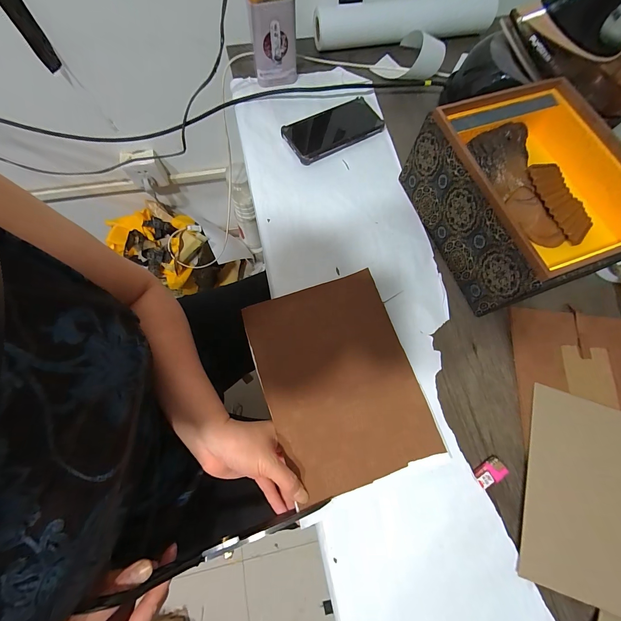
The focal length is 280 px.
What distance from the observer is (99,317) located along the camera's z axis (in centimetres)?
24.1

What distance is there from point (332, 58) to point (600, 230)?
531 millimetres

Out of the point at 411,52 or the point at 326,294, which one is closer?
the point at 326,294

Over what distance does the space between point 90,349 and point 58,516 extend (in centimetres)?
11.7

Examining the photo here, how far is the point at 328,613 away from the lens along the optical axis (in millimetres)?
841

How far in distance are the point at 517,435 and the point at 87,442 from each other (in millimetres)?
457

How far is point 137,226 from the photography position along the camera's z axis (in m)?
0.846

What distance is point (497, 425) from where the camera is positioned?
0.354 metres

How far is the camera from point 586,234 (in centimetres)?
35.4

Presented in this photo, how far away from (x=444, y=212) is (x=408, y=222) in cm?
6.0

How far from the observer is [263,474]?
11.73 inches

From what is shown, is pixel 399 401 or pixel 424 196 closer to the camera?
pixel 399 401

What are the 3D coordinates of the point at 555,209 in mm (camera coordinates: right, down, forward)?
(304, -125, 346)

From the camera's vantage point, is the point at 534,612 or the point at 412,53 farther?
the point at 412,53

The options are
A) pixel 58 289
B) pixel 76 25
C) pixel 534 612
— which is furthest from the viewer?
pixel 76 25

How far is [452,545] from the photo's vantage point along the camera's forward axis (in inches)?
12.06

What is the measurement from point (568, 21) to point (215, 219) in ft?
3.134

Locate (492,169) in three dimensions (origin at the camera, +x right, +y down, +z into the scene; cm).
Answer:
(24.4, -18.9, 37.4)

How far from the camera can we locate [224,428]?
305 mm

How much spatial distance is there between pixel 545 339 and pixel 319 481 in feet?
1.166

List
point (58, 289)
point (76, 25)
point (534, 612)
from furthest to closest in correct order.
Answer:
1. point (76, 25)
2. point (534, 612)
3. point (58, 289)

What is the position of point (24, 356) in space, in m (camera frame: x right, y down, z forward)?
(-0.190, 0.031, 0.186)

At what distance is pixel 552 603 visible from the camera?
0.967 ft
